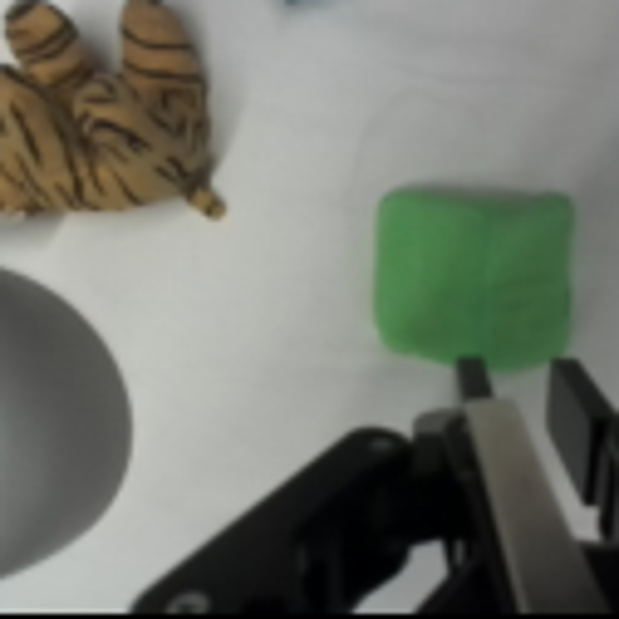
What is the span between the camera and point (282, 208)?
1.027 ft

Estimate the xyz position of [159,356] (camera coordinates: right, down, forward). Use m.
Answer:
(-0.079, 0.025, 0.338)

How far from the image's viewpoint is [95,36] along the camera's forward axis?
0.313 metres

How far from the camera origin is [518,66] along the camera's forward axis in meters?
0.281

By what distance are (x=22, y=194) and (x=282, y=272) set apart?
0.122m

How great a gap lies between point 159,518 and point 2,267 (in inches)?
6.32

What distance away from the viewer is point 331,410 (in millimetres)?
328

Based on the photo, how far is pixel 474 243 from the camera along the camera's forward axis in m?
0.271

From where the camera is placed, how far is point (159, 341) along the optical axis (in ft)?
1.104

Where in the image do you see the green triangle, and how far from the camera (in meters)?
(474, 267), 0.274 meters

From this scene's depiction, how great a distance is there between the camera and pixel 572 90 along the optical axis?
0.279m

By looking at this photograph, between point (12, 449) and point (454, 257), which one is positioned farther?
point (12, 449)

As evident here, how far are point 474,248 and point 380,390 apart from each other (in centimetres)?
9.7

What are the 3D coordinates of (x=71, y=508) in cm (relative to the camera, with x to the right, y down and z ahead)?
(-12.2, 10.4, 33.4)

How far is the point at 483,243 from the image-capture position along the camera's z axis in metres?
0.271

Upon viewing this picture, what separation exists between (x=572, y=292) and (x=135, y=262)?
0.231m

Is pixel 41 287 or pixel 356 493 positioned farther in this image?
pixel 41 287

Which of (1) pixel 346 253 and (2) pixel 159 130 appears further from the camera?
(1) pixel 346 253
